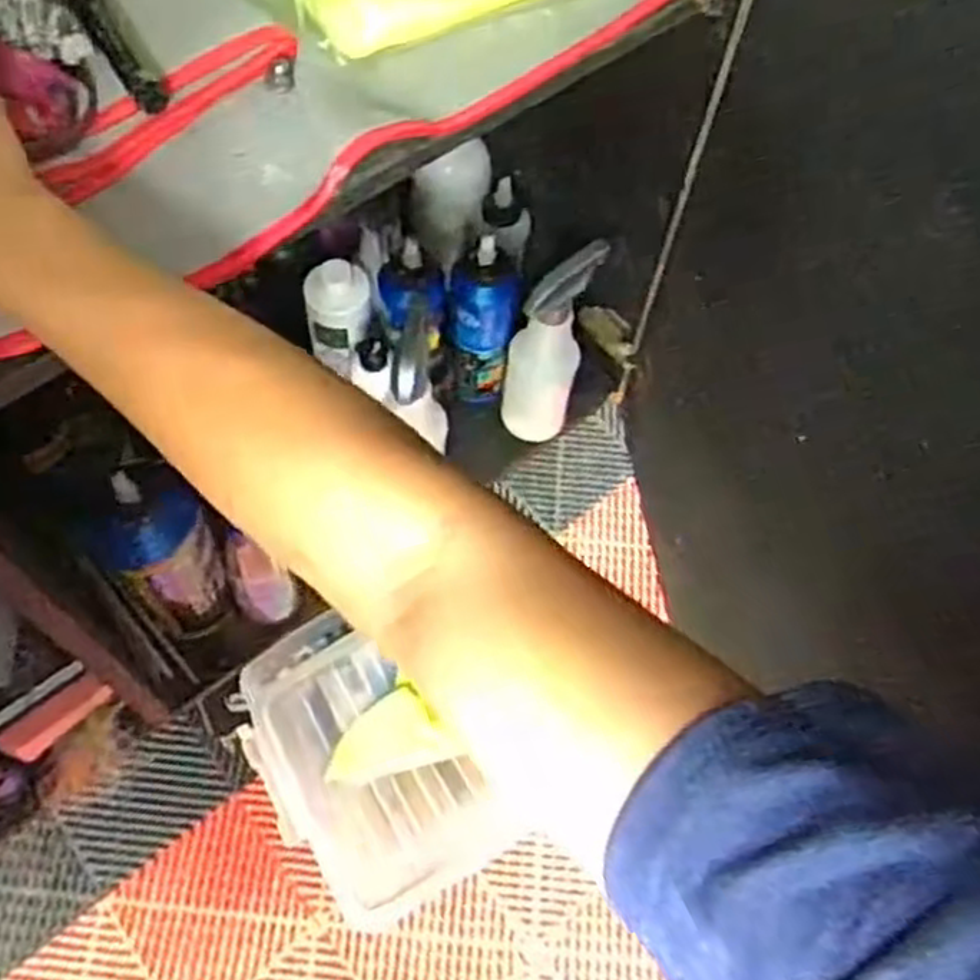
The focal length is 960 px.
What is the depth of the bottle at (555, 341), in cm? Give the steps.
Edges: (594, 240), (539, 443)
True size ≈ 19.9 cm
Size in the image = √((594 − 539)² + (443 − 240)²) = 210 px
Distance from the camera = focal length × true size ÷ size in the image = 960 × 19.9 ÷ 210 = 91.0 cm
